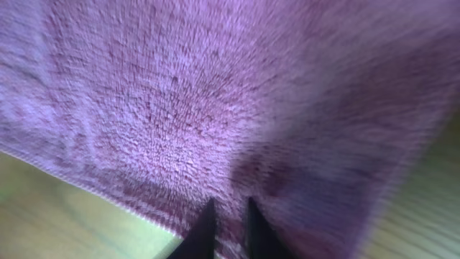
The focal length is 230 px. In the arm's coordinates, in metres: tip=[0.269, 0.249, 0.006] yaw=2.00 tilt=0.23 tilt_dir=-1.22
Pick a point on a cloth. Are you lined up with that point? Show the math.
Cloth: pixel (181, 101)
Going straight down, the gripper lands at: (233, 194)
Offset right in the image ≈ -0.022 m
Offset up in the image ≈ 0.042 m
Image right, in the arm's axes = (cos(yaw), sin(yaw)) = (cos(2.00), sin(2.00)) = (-0.416, 0.909)
Image up, in the arm's axes = (-sin(yaw), cos(yaw)) = (-0.909, -0.416)
Move = offset right * image right + offset up * image up = -0.022 * (-0.416, 0.909) + 0.042 * (-0.909, -0.416) = (-0.029, -0.037) m
New position = tip + move = (0.269, 0.249) + (-0.029, -0.037) = (0.240, 0.212) m
Distance to move = sqrt((-0.029)^2 + (-0.037)^2) = 0.047 m
Lined up (within 0.02 m)? 0.047 >= 0.02, so no
